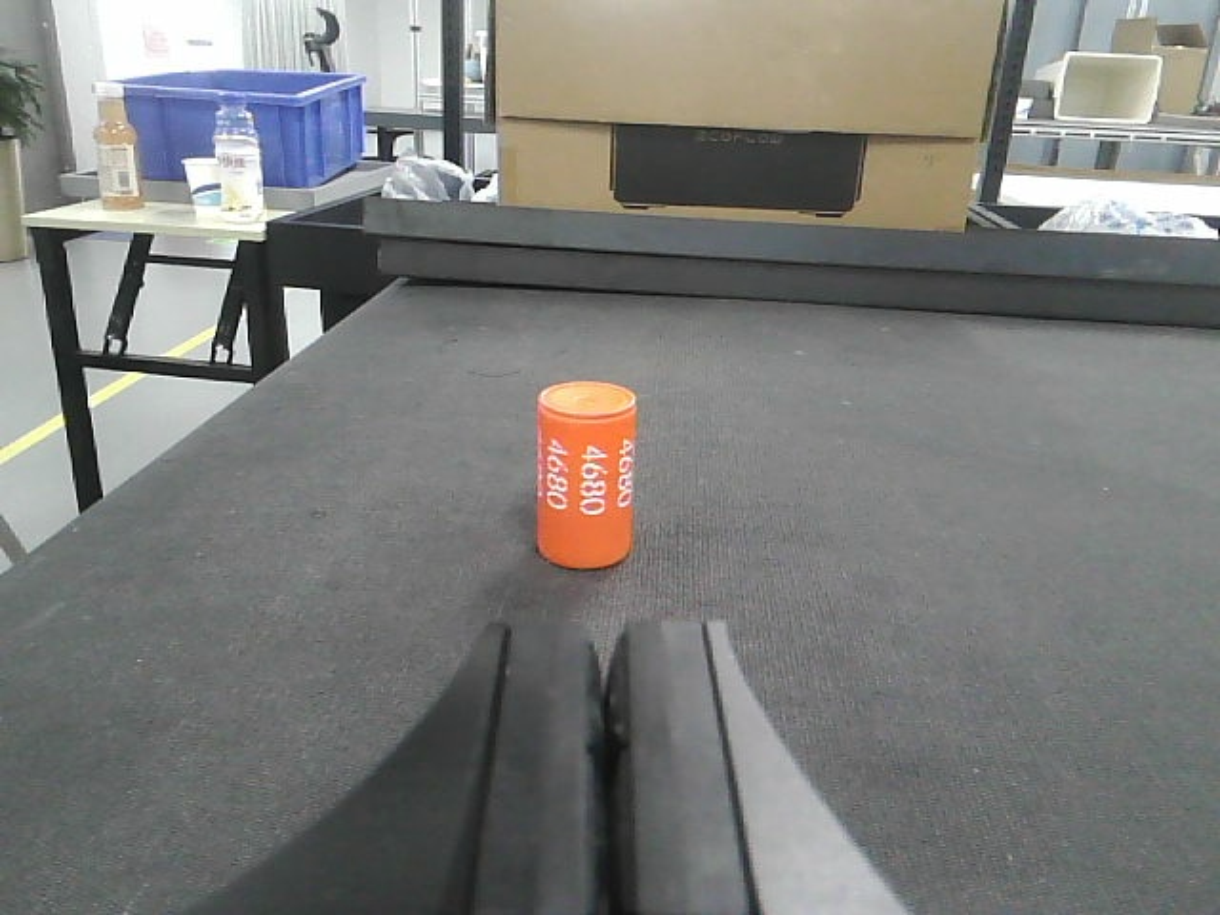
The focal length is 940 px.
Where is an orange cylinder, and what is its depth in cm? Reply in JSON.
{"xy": [586, 475], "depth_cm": 42.3}
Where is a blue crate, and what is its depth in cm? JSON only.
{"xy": [302, 134], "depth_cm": 153.1}
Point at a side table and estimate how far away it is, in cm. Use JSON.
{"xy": [134, 220], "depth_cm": 143.8}
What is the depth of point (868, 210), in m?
0.928
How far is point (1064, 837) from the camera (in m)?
0.303
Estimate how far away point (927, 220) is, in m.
0.930
